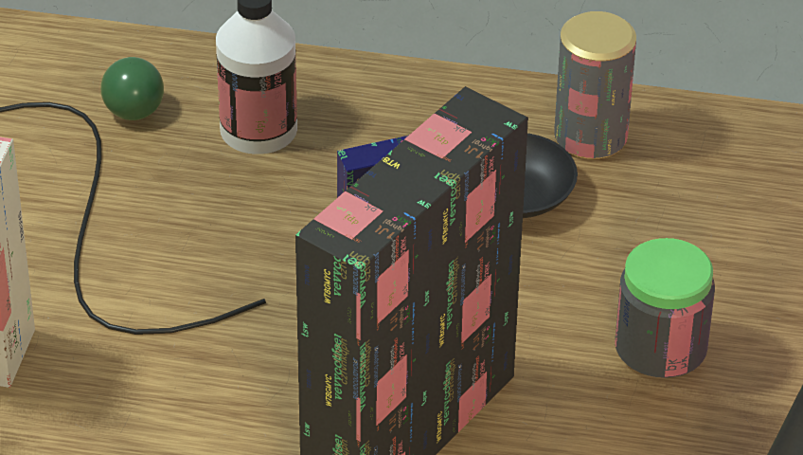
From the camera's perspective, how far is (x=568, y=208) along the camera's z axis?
7.934 ft

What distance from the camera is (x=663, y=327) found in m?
2.22

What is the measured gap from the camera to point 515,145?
6.818 ft

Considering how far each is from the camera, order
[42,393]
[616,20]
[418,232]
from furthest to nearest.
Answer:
[616,20], [42,393], [418,232]

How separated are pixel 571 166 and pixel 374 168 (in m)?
0.42

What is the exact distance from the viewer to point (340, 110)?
2510 millimetres

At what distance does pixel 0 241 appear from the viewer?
216.4cm

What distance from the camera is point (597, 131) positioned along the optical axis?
243.7cm

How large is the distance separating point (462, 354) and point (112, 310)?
33.2 cm

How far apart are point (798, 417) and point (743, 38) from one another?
5.925 feet

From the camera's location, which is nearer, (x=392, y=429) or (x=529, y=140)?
(x=392, y=429)

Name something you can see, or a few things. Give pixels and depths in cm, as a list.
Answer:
- bottle (257,79): 240.5 cm
- ball (132,88): 245.7 cm

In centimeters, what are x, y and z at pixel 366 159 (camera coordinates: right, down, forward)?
(-2.9, -5.8, 235.9)

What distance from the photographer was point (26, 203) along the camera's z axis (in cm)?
241.5

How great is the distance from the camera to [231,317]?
2.32 m

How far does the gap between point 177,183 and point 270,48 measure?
14.9 centimetres

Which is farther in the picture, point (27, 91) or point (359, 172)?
point (27, 91)

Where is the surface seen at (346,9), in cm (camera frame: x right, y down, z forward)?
(-7.3, -28.7, 363.5)
